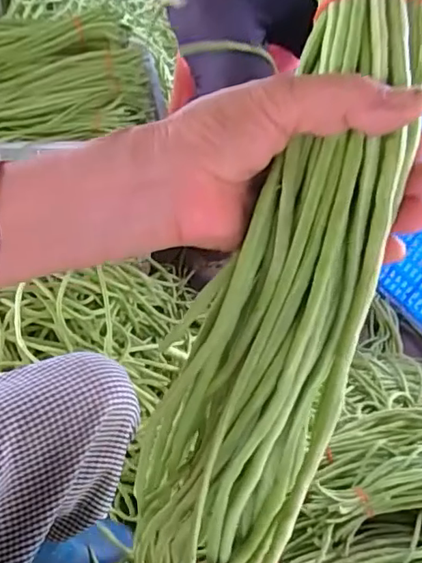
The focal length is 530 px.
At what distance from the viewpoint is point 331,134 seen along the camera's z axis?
10.37 inches

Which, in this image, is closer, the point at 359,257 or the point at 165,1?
the point at 359,257

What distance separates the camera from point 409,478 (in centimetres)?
68.5

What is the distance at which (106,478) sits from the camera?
462 mm

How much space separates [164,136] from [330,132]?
0.234ft

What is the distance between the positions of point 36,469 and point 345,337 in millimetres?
280

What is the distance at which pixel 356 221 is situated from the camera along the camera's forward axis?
26.1 centimetres

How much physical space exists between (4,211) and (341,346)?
0.18 meters

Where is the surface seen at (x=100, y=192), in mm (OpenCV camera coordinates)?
(-56, -42, 272)

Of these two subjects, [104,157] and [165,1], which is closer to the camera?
[104,157]

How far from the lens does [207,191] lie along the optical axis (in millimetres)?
265

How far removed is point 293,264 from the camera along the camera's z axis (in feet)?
0.86

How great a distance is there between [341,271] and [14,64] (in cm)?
82.4

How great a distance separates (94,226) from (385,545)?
0.60m

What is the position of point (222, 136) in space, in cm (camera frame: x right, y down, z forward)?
(0.2, -6.0, 25.9)

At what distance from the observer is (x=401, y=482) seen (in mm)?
682

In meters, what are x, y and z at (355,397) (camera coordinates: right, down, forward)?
(0.237, 0.203, 0.935)

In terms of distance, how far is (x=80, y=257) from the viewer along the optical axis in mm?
282

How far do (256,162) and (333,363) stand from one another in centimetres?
9.9

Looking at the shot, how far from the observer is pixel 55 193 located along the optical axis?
274 mm
